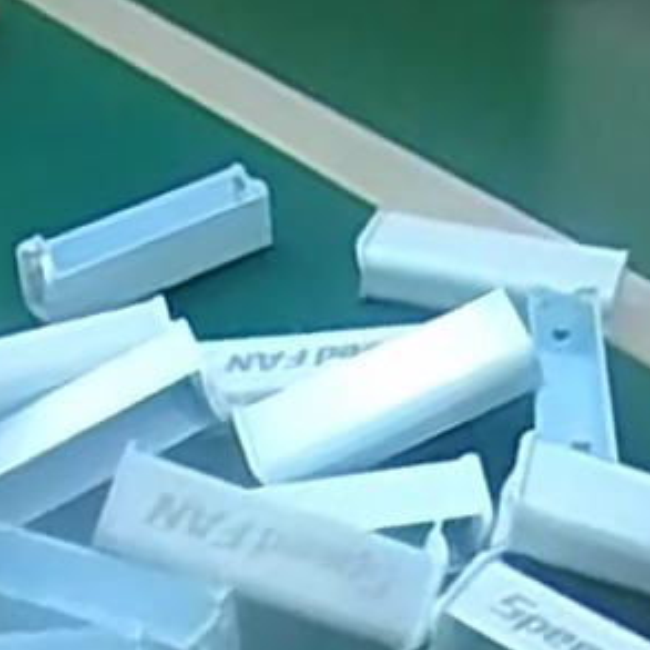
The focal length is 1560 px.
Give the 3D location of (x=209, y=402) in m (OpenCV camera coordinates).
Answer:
(-0.038, 0.026, 0.515)

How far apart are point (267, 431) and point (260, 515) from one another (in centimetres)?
5.7

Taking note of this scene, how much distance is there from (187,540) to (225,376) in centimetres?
9.8

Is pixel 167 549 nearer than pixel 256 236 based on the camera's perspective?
Yes

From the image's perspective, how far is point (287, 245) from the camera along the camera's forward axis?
641 millimetres

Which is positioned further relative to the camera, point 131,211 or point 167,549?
point 131,211

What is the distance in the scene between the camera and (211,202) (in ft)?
2.047

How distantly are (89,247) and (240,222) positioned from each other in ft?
0.201

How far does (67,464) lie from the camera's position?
0.508m

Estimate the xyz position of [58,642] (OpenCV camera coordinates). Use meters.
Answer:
(-0.076, 0.090, 0.442)

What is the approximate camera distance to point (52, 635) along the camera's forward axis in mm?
446

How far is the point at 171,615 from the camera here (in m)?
0.449

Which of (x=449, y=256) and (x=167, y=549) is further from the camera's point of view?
(x=449, y=256)

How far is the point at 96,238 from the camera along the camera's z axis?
0.606m

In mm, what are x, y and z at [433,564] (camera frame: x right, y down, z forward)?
(32, 71, 462)

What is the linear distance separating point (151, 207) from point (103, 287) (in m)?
0.042

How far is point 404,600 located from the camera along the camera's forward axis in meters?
0.458

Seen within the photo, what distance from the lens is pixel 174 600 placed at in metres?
0.451

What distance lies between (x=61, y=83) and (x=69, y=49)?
0.061 meters

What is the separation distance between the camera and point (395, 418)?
50.8 centimetres
